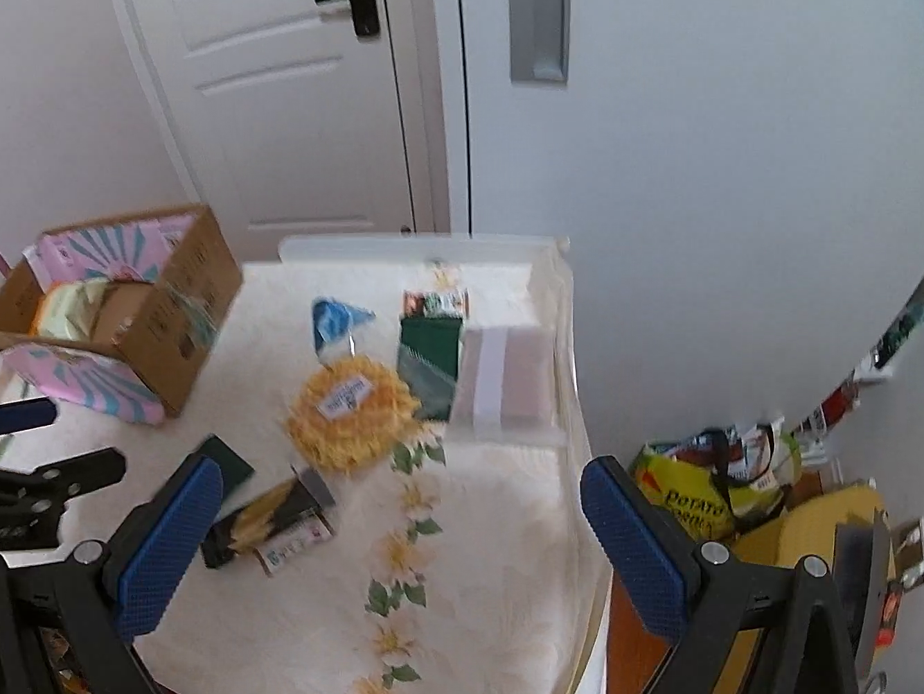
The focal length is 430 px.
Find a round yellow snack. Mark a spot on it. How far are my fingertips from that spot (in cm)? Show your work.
Where the fingertips would meet: pixel (402, 456), depth ≈ 12.9 cm
Round yellow snack: pixel (357, 437), depth ≈ 27.2 cm
Forward = object depth - fingertip depth = 27.2 - 12.9 = 14.3 cm
Right of the fingertips ≈ -2.8 cm
Down from the fingertips ≈ 2.7 cm
Total distance = √(forward² + right² + down²) = √(14.3² + (-2.8)² + 2.7²) = 14.8 cm
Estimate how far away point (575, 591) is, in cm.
20.7
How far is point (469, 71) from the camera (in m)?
0.276
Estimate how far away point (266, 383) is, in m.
0.342
